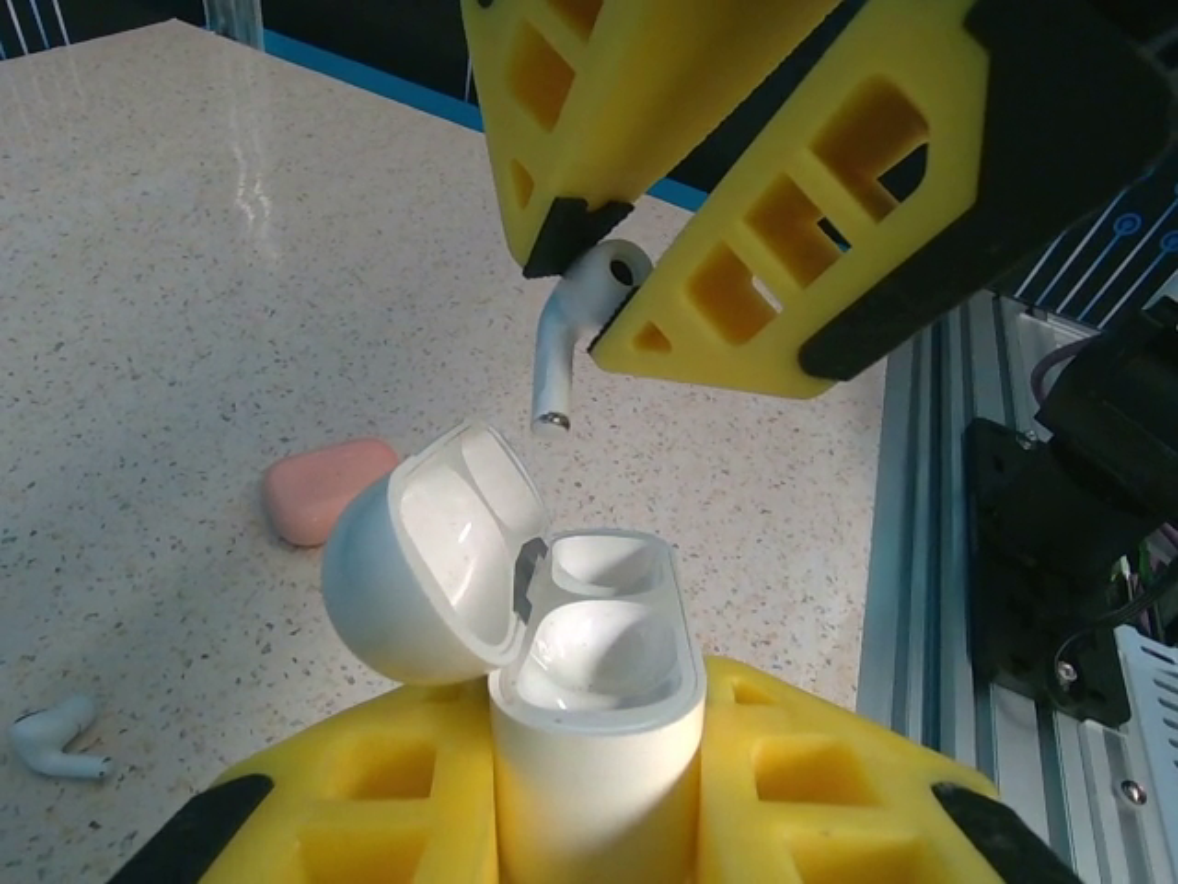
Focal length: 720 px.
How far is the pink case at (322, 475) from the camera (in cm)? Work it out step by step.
Actual span ≈ 5.5 cm
Endpoints: (271, 531), (358, 438)
Span in pixels = √((358 − 271)² + (531 − 438)²) = 127 px
Distance = focal length × actual span / span in pixels = 720 × 5.5 / 127 = 31.2 cm
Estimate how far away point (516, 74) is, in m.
0.091
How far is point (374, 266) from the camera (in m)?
0.459
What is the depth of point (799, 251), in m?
0.079
